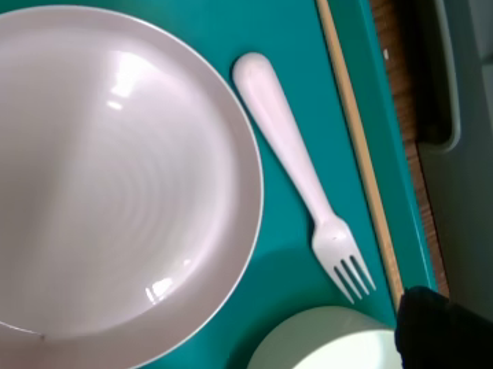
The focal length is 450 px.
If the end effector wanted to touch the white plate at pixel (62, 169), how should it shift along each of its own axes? left 61mm; down 37mm; forward 124mm
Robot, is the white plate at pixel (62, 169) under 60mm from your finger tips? nope
